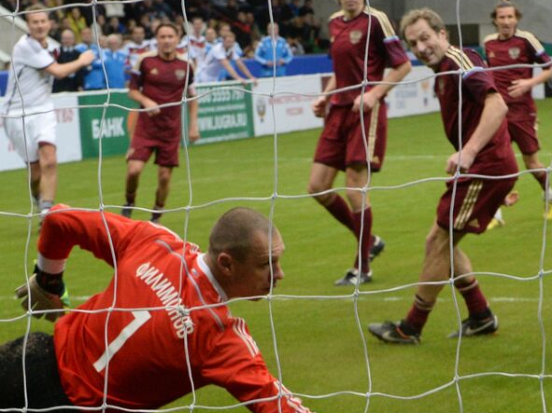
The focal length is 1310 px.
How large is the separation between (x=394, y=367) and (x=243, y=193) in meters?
8.50

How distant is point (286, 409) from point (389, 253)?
676cm

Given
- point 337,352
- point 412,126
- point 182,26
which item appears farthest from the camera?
point 412,126

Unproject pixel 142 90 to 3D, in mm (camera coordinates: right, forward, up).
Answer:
(-1350, 13318, 1169)

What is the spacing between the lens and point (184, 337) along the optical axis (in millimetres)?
3914

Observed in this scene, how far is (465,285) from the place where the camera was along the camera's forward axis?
715cm

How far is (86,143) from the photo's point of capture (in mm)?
20345

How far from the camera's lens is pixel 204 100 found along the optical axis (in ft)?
70.6

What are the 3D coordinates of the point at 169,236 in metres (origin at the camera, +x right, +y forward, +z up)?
(-0.35, 4.30, -0.10)

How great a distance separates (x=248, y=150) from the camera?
2069 cm

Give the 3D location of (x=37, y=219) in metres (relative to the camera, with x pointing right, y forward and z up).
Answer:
(-2.48, 13.65, -0.14)

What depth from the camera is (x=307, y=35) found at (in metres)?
33.4

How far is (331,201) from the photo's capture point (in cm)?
909

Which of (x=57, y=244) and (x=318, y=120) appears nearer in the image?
(x=57, y=244)

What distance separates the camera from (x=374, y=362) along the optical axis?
22.3 feet

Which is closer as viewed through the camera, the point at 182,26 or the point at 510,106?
the point at 510,106

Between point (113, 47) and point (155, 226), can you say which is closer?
point (155, 226)

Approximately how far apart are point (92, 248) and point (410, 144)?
1627 centimetres

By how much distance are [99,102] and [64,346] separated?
16.4 metres

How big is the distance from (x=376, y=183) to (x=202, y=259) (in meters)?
11.0

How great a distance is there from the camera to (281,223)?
485 inches

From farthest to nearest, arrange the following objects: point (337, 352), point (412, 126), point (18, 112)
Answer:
point (412, 126), point (18, 112), point (337, 352)

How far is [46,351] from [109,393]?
0.27 meters
